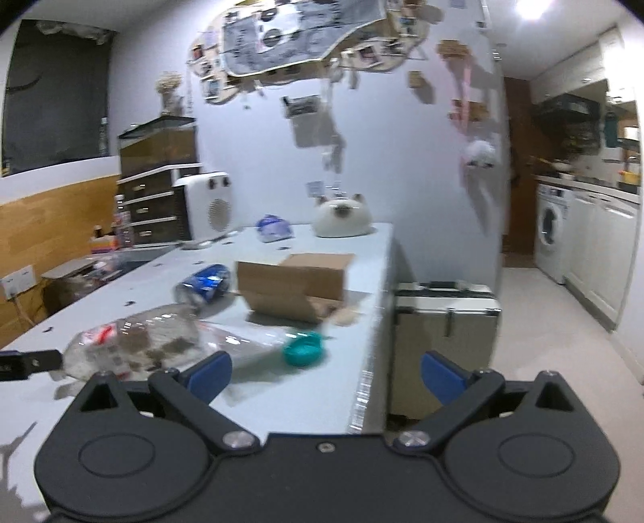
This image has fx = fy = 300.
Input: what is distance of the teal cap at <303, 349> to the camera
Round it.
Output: 32 centimetres
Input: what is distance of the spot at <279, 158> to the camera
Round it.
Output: 101 centimetres
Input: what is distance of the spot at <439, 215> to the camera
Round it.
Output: 95 centimetres
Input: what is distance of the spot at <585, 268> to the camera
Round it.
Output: 160 centimetres
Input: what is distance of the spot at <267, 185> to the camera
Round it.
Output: 106 centimetres
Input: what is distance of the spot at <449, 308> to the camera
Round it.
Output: 84 centimetres
